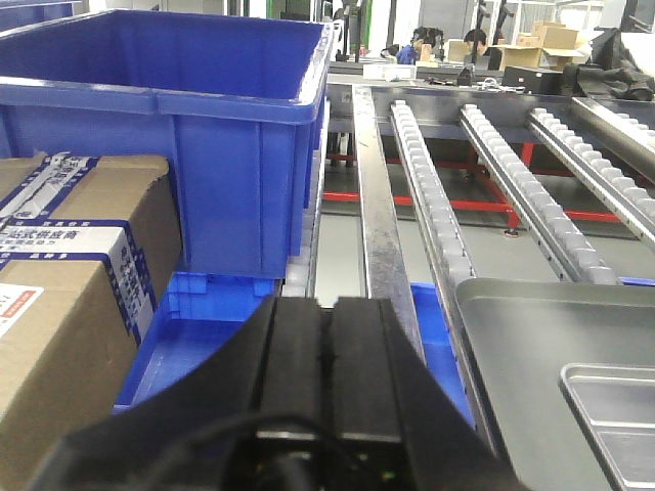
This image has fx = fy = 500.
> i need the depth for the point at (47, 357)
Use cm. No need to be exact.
Roughly 24 cm
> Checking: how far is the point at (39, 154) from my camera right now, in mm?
Roughly 407 mm
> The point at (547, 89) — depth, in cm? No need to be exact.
Roughly 119 cm
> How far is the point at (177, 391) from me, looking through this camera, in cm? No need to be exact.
Roughly 8 cm
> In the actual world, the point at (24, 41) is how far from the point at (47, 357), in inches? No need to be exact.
Roughly 17 in
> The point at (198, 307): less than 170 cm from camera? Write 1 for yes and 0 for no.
1
